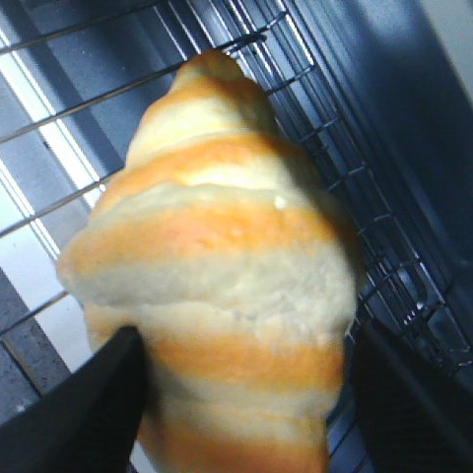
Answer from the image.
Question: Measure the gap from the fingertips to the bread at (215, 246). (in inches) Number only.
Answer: 1.3

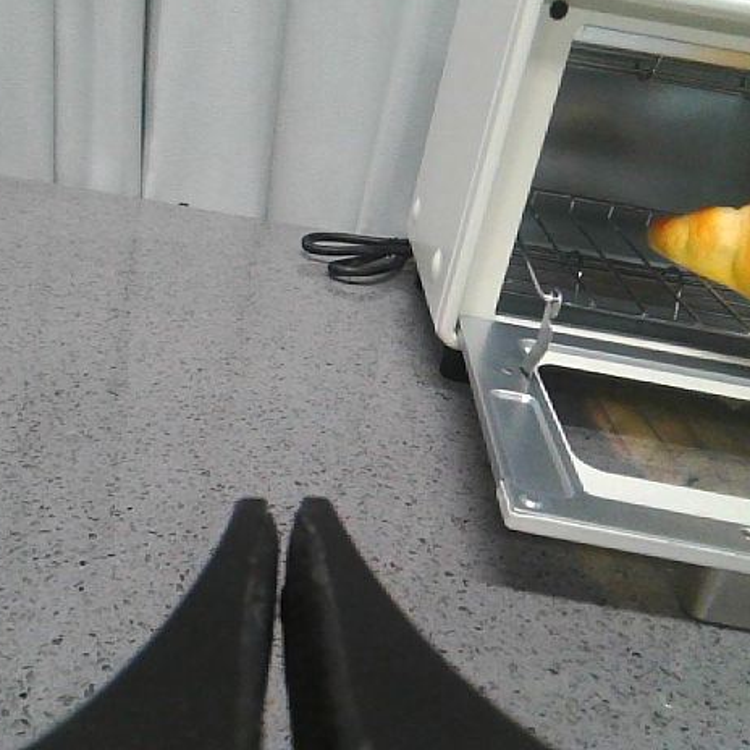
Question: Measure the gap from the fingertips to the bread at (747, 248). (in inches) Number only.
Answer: 13.4

